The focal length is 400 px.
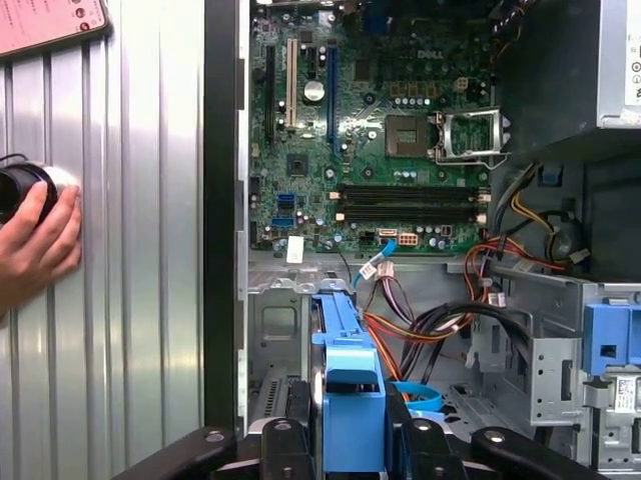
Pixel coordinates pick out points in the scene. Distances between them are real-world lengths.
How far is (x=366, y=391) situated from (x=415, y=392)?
18.8 cm

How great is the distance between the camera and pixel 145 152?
41.2 centimetres

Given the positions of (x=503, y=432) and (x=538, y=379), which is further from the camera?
(x=538, y=379)

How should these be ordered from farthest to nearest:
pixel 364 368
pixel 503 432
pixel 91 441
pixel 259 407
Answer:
pixel 91 441 → pixel 259 407 → pixel 364 368 → pixel 503 432

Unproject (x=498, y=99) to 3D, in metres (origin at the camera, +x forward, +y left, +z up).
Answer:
(0.401, -0.181, 0.149)

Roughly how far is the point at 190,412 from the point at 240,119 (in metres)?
0.325

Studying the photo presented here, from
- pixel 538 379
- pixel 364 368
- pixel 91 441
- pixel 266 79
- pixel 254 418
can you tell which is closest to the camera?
pixel 364 368

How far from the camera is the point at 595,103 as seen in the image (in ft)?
0.869

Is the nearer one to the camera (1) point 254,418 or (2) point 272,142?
(1) point 254,418

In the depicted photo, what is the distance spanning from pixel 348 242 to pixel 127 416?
0.301 m

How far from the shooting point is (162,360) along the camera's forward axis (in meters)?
0.420

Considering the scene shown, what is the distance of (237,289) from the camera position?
0.826 feet

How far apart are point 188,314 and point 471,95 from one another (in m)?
0.371

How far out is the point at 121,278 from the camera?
1.365 ft

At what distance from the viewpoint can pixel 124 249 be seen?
1.362 feet

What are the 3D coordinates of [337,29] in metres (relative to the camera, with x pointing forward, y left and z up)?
(0.396, -0.016, 0.218)

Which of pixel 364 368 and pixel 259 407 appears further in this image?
pixel 259 407

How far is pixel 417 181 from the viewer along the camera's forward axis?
0.404m

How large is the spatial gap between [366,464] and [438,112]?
355 mm

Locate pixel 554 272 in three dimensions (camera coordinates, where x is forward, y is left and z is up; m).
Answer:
(0.388, -0.231, -0.027)

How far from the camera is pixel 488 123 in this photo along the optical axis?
1.311 ft

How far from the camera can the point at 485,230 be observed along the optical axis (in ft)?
1.306

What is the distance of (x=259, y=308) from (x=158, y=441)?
183 millimetres
